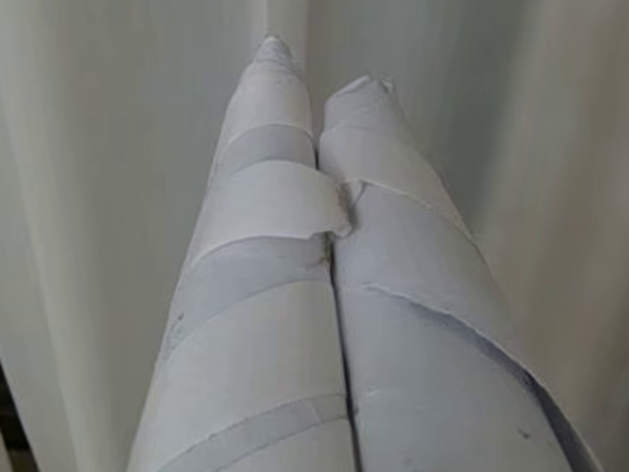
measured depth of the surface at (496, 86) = 72.2 cm
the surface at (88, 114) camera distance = 68.9 cm
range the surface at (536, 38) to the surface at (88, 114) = 33.2 cm
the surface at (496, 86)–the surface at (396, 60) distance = 8.0 cm
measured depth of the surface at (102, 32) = 66.5 cm
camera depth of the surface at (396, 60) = 70.8 cm
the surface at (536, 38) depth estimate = 68.5 cm
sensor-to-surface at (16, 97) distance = 65.7 cm
